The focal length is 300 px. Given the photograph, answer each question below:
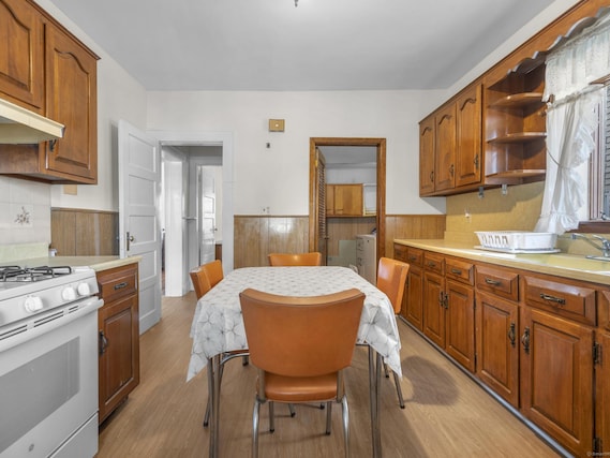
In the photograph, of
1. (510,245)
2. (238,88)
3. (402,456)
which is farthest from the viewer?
(238,88)

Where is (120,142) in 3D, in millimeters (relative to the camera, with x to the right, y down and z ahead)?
(-1637, -771, 2664)

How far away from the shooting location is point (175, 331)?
310 centimetres

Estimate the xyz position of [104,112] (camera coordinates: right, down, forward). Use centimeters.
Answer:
(-184, -107, 276)

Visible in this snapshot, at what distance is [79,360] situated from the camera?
52.4 inches

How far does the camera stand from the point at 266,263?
3.68m

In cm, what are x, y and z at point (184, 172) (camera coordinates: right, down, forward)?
(-181, -86, 454)

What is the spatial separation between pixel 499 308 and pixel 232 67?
310 cm

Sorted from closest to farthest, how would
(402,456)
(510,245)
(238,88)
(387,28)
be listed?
(402,456), (510,245), (387,28), (238,88)

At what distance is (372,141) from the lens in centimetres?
366

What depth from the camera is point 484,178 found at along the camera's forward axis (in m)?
2.52

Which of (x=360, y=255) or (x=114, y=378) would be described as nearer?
(x=114, y=378)

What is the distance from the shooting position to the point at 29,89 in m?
1.56

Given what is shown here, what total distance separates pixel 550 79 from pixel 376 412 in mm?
2328

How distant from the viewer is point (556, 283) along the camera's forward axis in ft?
4.80

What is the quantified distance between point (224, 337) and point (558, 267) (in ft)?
5.10

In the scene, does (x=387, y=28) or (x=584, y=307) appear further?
(x=387, y=28)

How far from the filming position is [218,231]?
6.21 m

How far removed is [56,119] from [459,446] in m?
2.82

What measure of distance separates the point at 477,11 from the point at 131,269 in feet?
9.88

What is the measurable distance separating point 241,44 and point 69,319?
250 centimetres

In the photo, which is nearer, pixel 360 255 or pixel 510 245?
pixel 510 245

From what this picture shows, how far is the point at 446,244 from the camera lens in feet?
9.93
